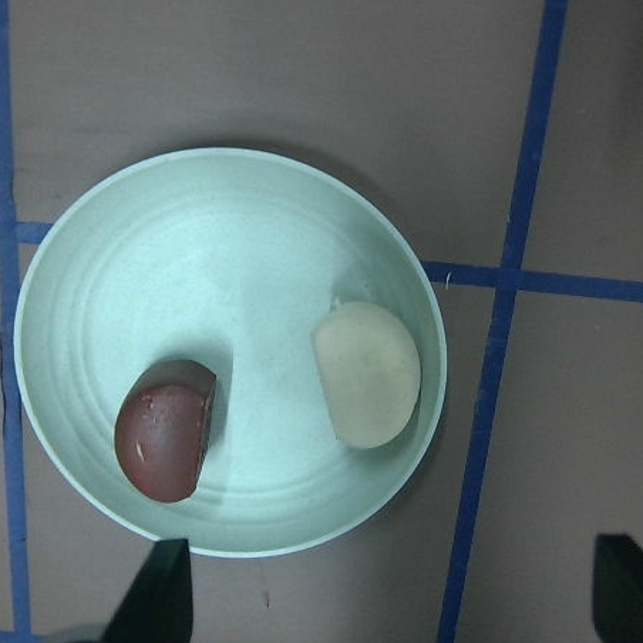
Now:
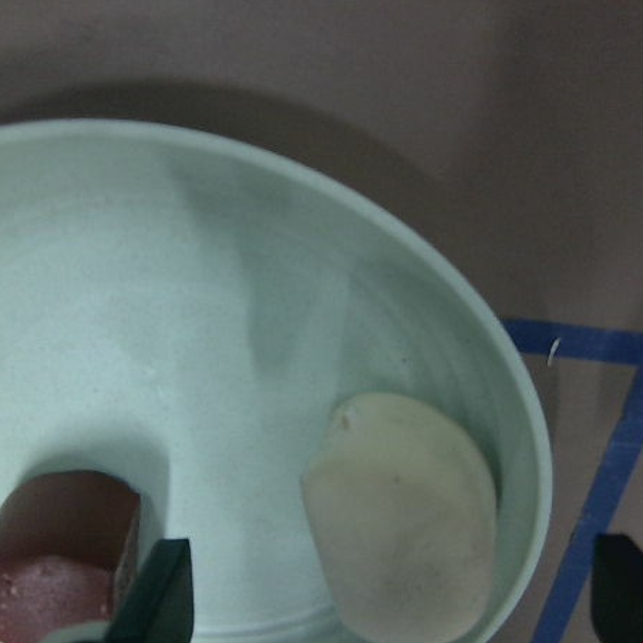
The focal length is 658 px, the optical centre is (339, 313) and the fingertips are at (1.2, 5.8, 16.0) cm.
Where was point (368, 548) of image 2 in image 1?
[347, 368]
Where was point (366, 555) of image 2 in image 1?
[346, 372]
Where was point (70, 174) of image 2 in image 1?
[197, 180]
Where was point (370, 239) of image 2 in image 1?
[344, 210]
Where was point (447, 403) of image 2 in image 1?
[390, 307]
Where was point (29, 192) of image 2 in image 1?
[174, 191]
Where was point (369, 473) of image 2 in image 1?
[346, 322]
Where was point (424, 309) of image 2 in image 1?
[374, 250]
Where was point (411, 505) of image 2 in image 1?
[368, 339]
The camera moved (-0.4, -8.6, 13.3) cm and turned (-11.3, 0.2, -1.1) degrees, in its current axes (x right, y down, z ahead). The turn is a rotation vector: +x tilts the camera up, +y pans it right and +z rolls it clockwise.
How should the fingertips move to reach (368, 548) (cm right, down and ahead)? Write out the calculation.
Same point in image 1: (347, 368)
Lens distortion: small
Without the rotation = (347, 368) rotated by (11.3, -0.2, 1.1) degrees = (345, 238)
Disparity in y = 238 - 548 = -310 px
Pixels from centre = 238 - 313 = -75 px
Depth = (focal length * move down - pixels from centre * move ahead) / disparity = (658 * (-8.6) - (-75) * 13.3) / (-310) = (-5658.8 - (-997.5)) / (-310) = -4661.3 / (-310) = 15.0 cm
Right of the camera = (x - centre x) * depth / focal length = (368 - 339) * 15.0 / 658 = 0.7 cm
Down from the camera = (y - centre y) * depth / focal length = (548 - 313) * 15.0 / 658 = 5.4 cm
From the fingertips = (right, down, depth) - fingertips = (0.7, 5.4, 15.0) - (1.2, 5.8, 16.0) = (-0.5, -0.4, -1.0) cm
Would closing now pinch that exact spot? yes
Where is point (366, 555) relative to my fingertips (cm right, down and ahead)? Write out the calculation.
Same point in image 1: (346, 372)
Lens distortion: small
Without the rotation = (346, 372) rotated by (11.3, -0.2, 1.1) degrees = (344, 242)
Disparity in y = 242 - 555 = -313 px
Pixels from centre = 242 - 313 = -71 px
Depth = (focal length * move down - pixels from centre * move ahead) / disparity = (658 * (-8.6) - (-71) * 13.3) / (-313) = (-5658.8 - (-944.3)) / (-313) = -4714.5 / (-313) = 15.1 cm
Right of the camera = (x - centre x) * depth / focal length = (366 - 339) * 15.1 / 658 = 0.6 cm
Down from the camera = (y - centre y) * depth / focal length = (555 - 313) * 15.1 / 658 = 5.6 cm
From the fingertips = (right, down, depth) - fingertips = (0.6, 5.6, 15.1) - (1.2, 5.8, 16.0) = (-0.6, -0.2, -0.9) cm
Would closing now pinch that exact spot? yes
